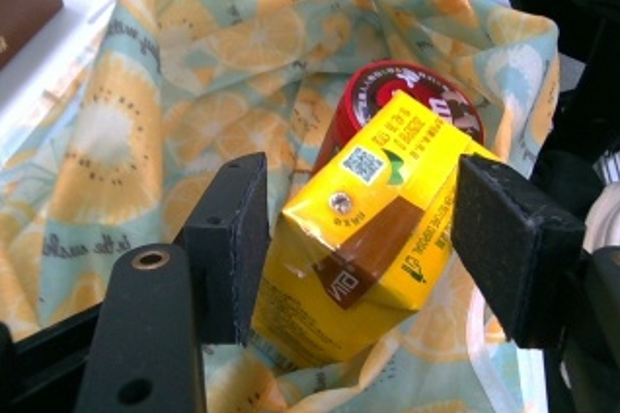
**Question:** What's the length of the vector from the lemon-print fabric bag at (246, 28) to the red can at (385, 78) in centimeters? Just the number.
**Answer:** 6.9

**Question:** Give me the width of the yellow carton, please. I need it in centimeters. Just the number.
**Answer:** 3.9

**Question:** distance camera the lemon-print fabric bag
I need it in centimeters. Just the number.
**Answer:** 19.6

